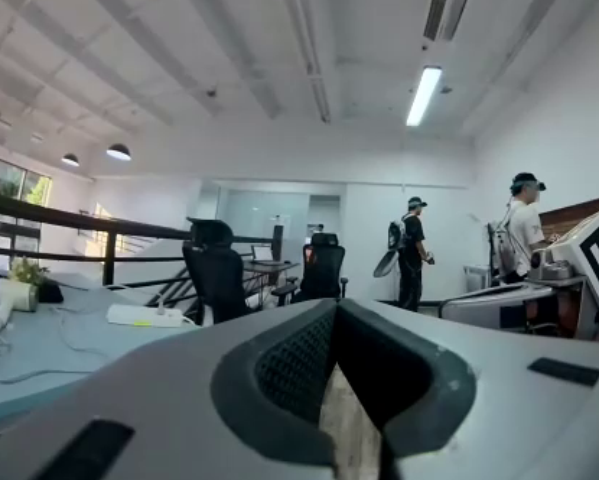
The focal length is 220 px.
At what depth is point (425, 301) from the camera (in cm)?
344.6

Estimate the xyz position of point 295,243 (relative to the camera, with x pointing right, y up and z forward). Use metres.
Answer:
(-0.114, -0.097, 5.722)

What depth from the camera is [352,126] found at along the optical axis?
12.341ft

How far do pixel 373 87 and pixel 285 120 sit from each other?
2.007m

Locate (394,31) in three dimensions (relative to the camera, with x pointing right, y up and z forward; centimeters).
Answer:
(105.7, 241.4, 164.6)

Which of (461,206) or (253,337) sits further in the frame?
(461,206)

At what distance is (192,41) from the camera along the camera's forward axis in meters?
2.365

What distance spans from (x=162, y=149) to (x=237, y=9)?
418.9cm

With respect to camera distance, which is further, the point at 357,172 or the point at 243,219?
the point at 243,219

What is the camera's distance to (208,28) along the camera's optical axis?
191.9 centimetres

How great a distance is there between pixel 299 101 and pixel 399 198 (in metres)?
2.690

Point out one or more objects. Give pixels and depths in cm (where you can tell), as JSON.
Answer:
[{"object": "hair dryer", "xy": [10, 295]}, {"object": "power strip", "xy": [150, 318], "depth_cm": 61.9}]

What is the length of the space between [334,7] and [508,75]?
2.445 metres

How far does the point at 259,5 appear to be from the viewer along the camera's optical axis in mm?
1668

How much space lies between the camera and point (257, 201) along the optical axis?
6.012 metres

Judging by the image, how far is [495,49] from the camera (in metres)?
1.269

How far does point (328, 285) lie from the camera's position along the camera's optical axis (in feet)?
8.626
